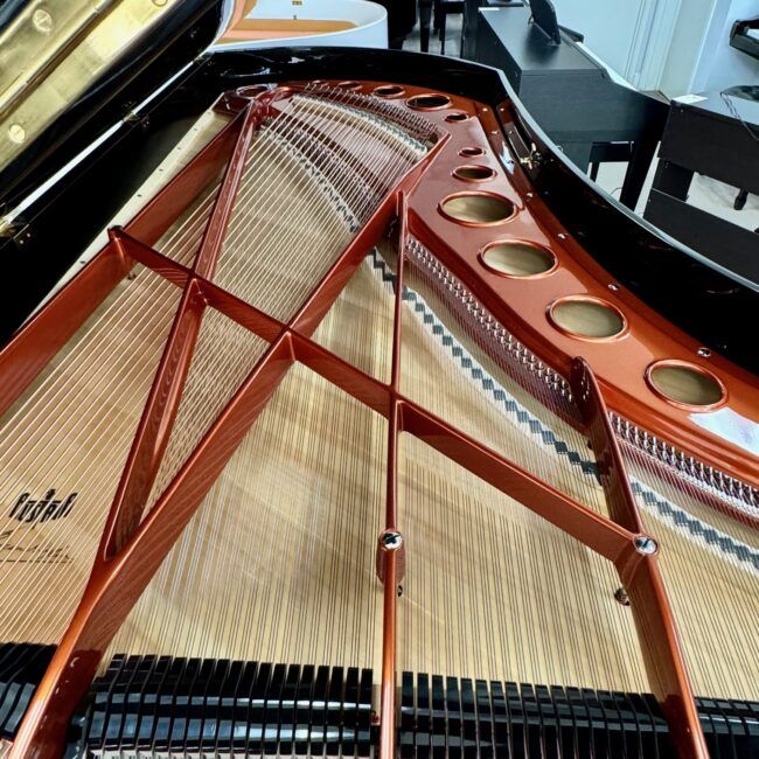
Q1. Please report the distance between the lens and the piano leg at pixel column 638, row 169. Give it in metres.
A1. roughly 4.120 m

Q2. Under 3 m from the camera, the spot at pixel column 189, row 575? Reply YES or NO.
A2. YES

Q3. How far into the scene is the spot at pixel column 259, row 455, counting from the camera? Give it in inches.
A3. roughly 78.3 in

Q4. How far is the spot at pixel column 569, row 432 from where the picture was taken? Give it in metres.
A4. roughly 2.022 m

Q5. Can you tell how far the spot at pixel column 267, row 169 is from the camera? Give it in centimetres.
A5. roughly 287.3 cm

